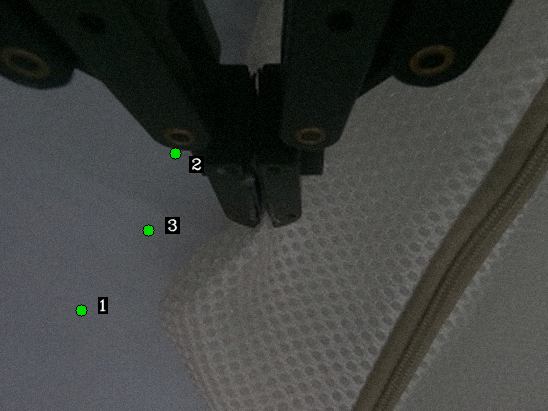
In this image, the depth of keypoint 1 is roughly 13.7 cm.
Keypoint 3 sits 12.9 cm from the camera.
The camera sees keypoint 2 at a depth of 12.0 cm.
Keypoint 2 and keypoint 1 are 6.9 cm apart.
